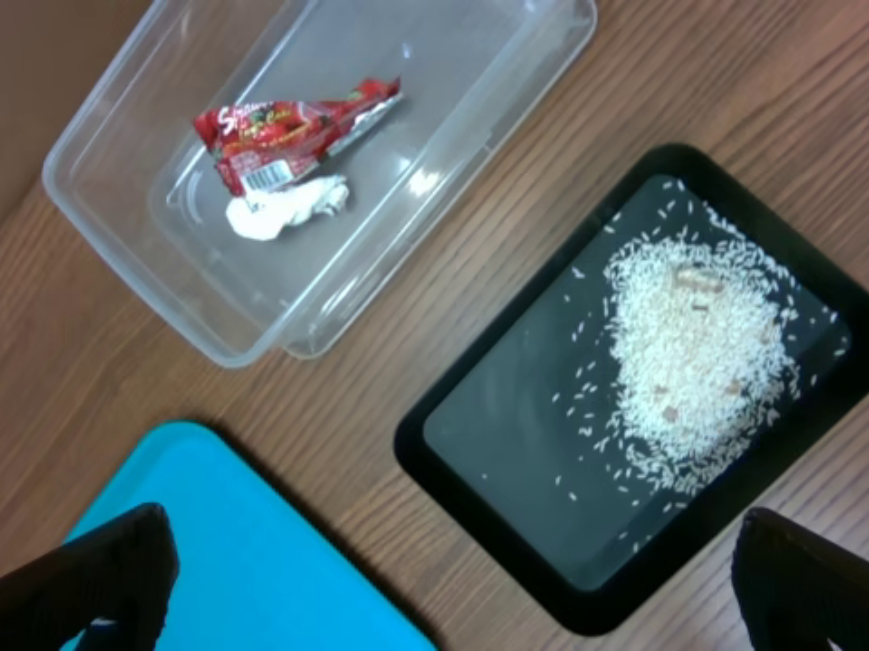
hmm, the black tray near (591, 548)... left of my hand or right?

right

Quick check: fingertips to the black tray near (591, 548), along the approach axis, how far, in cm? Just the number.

23.3

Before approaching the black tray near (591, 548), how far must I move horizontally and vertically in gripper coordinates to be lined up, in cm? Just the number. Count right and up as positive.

[9.5, -24.0]

